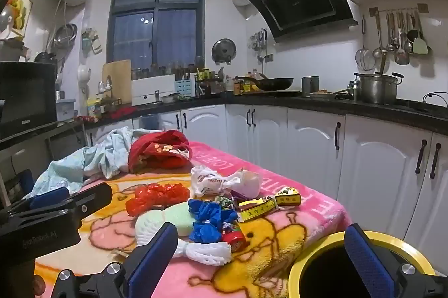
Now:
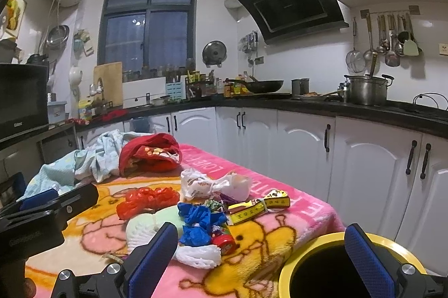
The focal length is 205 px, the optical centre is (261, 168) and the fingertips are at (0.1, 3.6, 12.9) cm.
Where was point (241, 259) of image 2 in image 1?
[251, 257]
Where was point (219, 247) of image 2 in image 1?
[230, 244]
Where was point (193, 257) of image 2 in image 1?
[203, 254]
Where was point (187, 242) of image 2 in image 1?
[197, 238]
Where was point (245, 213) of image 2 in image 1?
[256, 210]
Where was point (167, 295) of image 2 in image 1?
[174, 292]
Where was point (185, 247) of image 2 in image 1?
[194, 243]
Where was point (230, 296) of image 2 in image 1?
[239, 294]
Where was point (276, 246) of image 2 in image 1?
[286, 244]
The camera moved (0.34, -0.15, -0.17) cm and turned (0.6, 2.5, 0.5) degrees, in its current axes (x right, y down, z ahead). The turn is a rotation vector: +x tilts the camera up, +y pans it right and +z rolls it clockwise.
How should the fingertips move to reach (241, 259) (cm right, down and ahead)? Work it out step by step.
In image 1: (251, 257)
Lens distortion: small
With the camera's turn undone = (251, 257) rotated by (-0.6, -2.5, -0.5) degrees = (243, 260)
Disparity in x = 243 − 241 = 2 px, too small to triangulate
Depth by eye ≈ 27.1 cm
Right of the camera ≈ -2.8 cm
Down from the camera ≈ 13.0 cm
Offset = (right, down, depth) − fingertips = (-2.8, 13.0, 27.1) − (0.1, 3.6, 12.9) = (-2.9, 9.4, 14.2) cm
Between the fingers? no
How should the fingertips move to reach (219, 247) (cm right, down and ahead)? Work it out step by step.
In image 1: (230, 244)
Lens distortion: small
With the camera's turn undone = (230, 244) rotated by (-0.6, -2.5, -0.5) degrees = (221, 247)
Disparity in x = 221 − 219 = 2 px, too small to triangulate
Depth by eye ≈ 27.5 cm
Right of the camera ≈ -6.0 cm
Down from the camera ≈ 11.4 cm
Offset = (right, down, depth) − fingertips = (-6.0, 11.4, 27.5) − (0.1, 3.6, 12.9) = (-6.1, 7.8, 14.6) cm
Between the fingers? no
